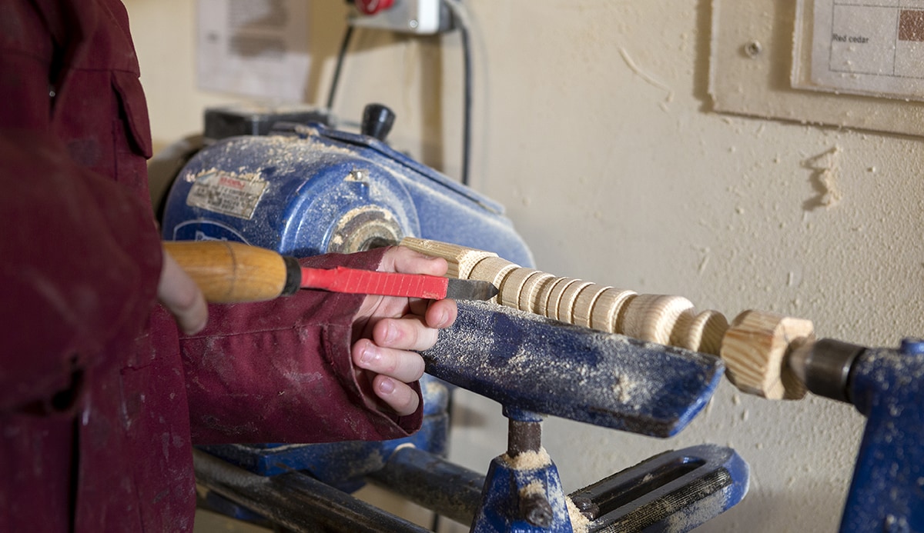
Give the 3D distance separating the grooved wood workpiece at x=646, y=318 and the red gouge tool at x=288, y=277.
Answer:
0.231 metres.
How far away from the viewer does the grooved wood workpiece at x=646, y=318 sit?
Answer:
0.803 metres.
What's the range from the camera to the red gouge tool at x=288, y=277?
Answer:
0.783 metres.
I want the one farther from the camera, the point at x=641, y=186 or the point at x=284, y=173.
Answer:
The point at x=641, y=186.
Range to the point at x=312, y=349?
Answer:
0.894 metres.
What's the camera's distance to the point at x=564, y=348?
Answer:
0.807 metres.
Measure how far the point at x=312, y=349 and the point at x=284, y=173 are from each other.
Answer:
0.182 metres.
